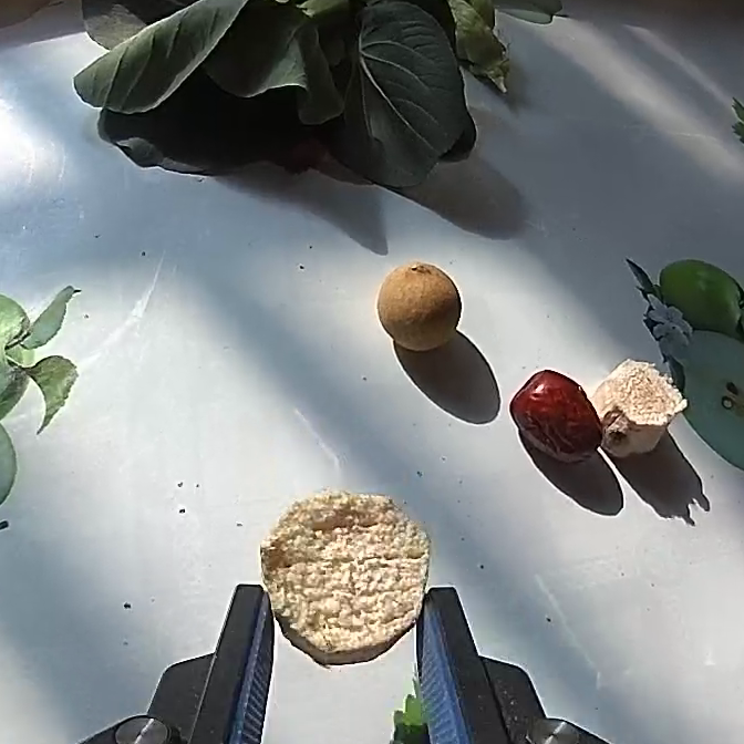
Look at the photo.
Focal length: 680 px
- I'm curious how wide the pale round corn-cob slice at [345, 575] is. (Unit: inches) Roughly is fine.
- 1 inch.
- What's the z-distance of the round table at [185, 345] from the camera?
(A) 10 inches
(B) 7 inches
- B
- Which is farther from the spot the photo was taken from, the pale round corn-cob slice at [345, 575] or the red date at [553, 415]?
(A) the pale round corn-cob slice
(B) the red date
- B
- What depth would a depth sensor at the camera report for the brown longan at [420, 305]?
(A) 5 inches
(B) 7 inches
- B
